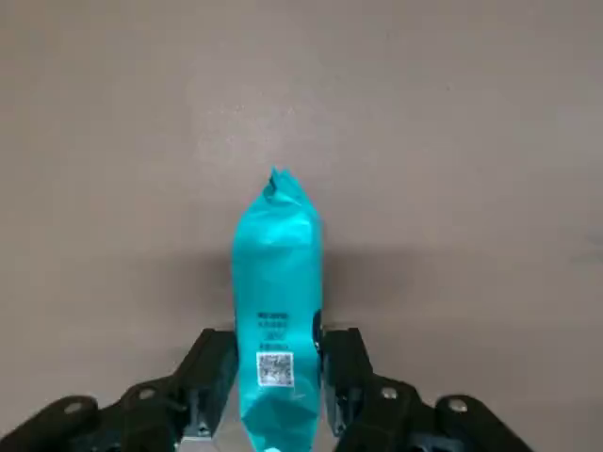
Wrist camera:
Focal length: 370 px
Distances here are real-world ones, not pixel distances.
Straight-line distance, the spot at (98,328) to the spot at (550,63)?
I get 27.4 cm.
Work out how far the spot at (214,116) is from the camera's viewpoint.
Somewhere near 18.3 cm.
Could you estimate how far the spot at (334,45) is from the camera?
Approximately 18.3 cm.
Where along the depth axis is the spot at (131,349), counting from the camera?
That's 19.0 cm.
